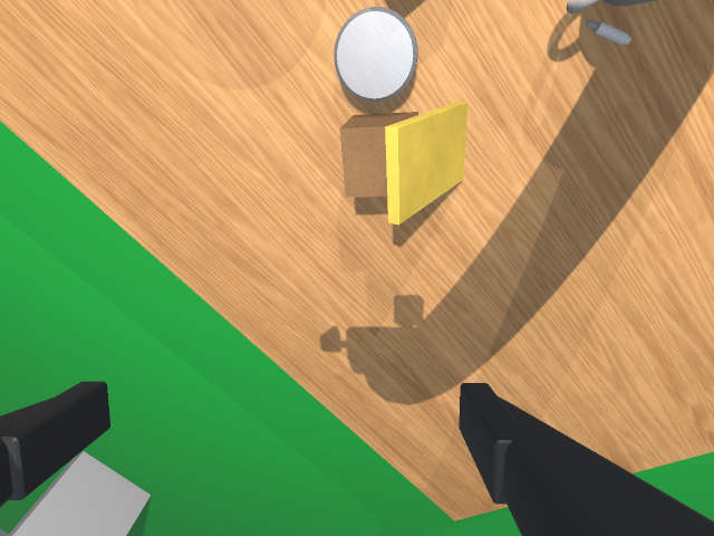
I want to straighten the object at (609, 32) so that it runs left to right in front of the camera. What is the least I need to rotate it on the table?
approximately 21°
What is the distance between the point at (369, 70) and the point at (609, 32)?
approximately 231 mm
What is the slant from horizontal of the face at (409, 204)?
approximately 63°
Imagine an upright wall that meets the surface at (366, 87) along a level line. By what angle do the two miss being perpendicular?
approximately 0°
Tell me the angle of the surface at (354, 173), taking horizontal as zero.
approximately 0°
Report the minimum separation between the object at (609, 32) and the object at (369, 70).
approximately 161 mm
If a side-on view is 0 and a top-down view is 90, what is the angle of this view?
approximately 59°
